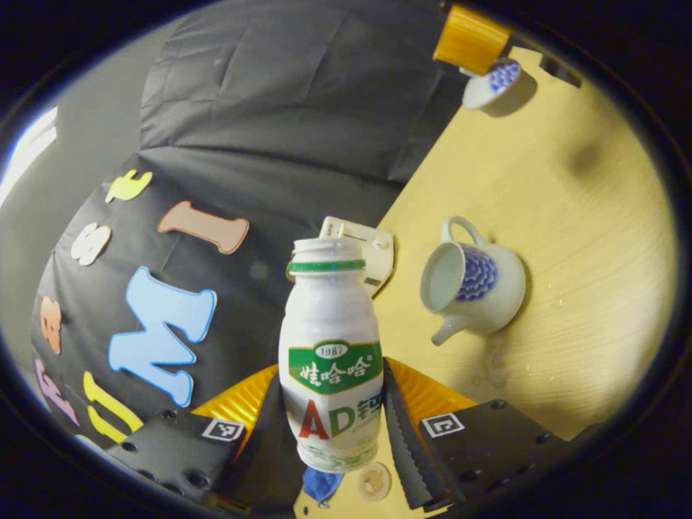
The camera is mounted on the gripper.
Is the gap between the camera and the point at (404, 143) smaller than 39cm? (Y/N)
N

Is the gap between the camera and the point at (271, 246) smaller than 100cm? (Y/N)
Y

Is the gap between the camera and the point at (236, 278) smaller than 30cm? (Y/N)
N

Is the gap between the camera and the point at (449, 367) smaller than 50cm? (Y/N)
Y

Is the gap between the camera and the point at (313, 279) smaller than 7cm? (Y/N)
N

Is the gap between the camera and the point at (233, 272) smaller than 30cm? (Y/N)
N

how far away is the point at (514, 236) from the camera in this shot
Measure in cm. Leave out the unit.
19.5

Measure the straight-line distance from the point at (404, 143) to the point at (233, 272). Measure in cm. Leave out the unit.
63.9

